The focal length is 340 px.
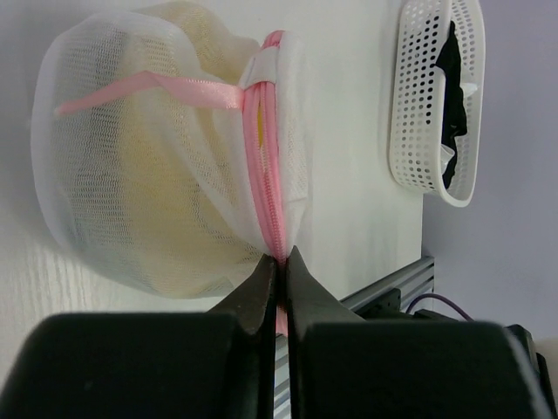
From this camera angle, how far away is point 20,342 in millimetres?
196

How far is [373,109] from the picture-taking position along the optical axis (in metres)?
0.501

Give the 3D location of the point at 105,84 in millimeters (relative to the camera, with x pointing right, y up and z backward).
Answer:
(-82, 58, -155)

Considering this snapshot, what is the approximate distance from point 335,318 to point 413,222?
0.626m

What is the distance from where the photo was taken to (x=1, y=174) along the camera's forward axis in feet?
0.605

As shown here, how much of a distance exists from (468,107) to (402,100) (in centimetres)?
21.2

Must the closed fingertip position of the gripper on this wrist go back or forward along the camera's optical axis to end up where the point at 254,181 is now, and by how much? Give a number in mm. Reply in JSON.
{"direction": "back", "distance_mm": 27}

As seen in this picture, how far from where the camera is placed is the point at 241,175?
12.8cm

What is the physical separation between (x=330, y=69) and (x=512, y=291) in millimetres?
576

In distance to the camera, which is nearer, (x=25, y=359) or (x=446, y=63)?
(x=25, y=359)

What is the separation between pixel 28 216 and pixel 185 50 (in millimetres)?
134

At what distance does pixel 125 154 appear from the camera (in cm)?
16.0

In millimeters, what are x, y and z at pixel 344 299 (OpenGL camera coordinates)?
(85, -124, -477)

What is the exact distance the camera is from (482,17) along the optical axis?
23.74 inches

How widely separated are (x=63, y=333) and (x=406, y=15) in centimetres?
63.0

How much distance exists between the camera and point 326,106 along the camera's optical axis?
0.411 metres

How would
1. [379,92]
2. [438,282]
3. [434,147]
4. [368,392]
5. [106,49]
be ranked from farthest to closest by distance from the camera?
[438,282] > [379,92] > [434,147] > [106,49] > [368,392]

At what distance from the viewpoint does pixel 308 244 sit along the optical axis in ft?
1.314

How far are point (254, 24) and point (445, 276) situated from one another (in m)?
0.662

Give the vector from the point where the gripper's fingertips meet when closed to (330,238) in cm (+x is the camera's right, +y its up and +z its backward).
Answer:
(6.0, -1.6, -28.5)

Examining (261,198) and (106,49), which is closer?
(261,198)

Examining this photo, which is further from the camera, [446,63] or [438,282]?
[438,282]

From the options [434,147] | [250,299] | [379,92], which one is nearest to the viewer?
[250,299]

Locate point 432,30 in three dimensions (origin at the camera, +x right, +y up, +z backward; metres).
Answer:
(0.213, 0.260, -0.486)

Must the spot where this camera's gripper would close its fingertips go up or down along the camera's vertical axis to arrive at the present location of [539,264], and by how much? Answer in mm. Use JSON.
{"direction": "down", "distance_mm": 80}

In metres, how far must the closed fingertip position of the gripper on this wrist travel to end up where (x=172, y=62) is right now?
0.098

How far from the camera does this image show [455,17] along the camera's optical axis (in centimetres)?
58.9
